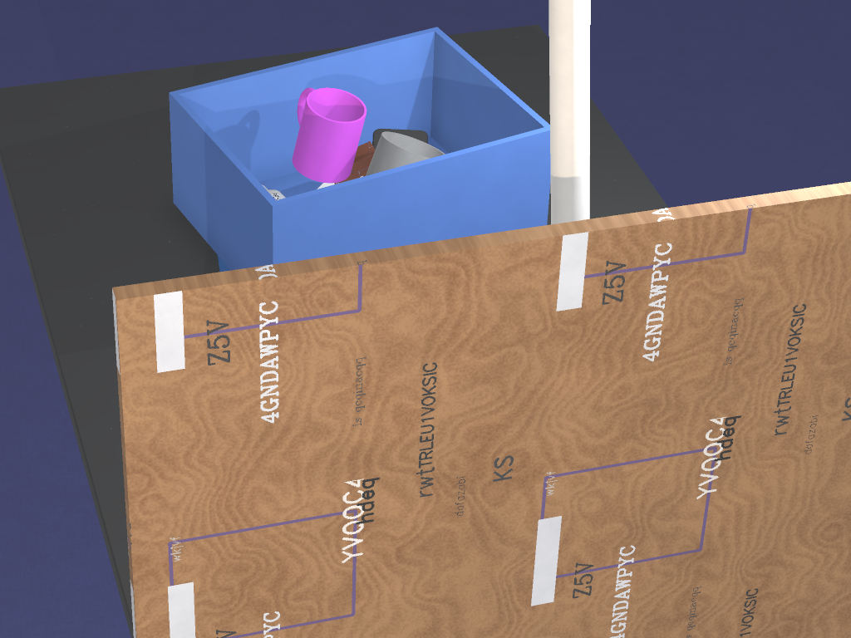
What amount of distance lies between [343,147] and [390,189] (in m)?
0.131

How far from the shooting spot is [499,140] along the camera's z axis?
2.747m

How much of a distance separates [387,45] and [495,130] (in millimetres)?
194

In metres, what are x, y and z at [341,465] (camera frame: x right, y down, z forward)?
(-0.081, 0.141, 2.098)

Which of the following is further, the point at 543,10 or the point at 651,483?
the point at 543,10

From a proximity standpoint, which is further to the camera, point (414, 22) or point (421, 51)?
point (414, 22)

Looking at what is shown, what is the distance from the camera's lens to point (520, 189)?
2.803m

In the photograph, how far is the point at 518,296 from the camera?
2.041 metres

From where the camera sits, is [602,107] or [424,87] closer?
[424,87]

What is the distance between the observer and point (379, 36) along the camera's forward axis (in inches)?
181.24

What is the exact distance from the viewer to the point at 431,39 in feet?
9.769

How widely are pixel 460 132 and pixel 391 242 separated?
30.9cm

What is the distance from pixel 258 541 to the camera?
2123 mm

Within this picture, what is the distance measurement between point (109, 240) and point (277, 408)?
2.873 ft

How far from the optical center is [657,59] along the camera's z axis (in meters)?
4.566

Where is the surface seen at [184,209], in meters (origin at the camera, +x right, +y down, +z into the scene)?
(-0.318, -0.145, 2.884)

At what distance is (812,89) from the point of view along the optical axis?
4487 millimetres
